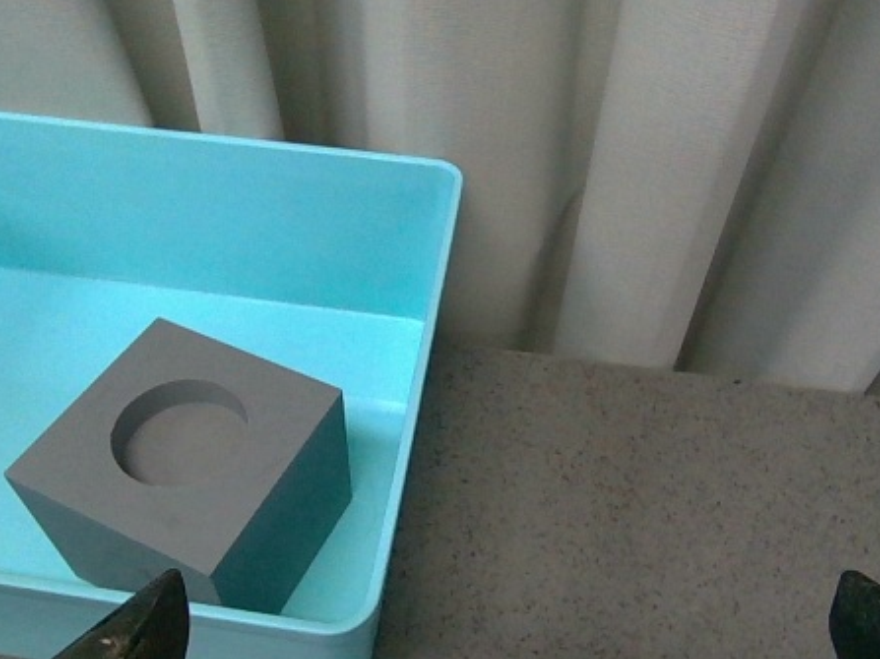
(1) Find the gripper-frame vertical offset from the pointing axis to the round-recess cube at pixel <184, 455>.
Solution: down by 3.6 in
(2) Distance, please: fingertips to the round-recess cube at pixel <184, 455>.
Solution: 8.7 in
